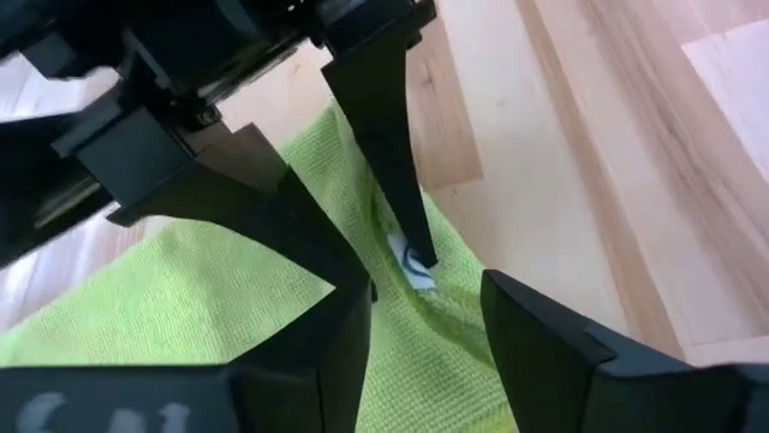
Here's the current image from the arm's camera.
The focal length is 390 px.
Q: Is the gap between the fingertips and the small white tag seen at 411,261 smaller than 1 cm? Answer yes or no.
A: no
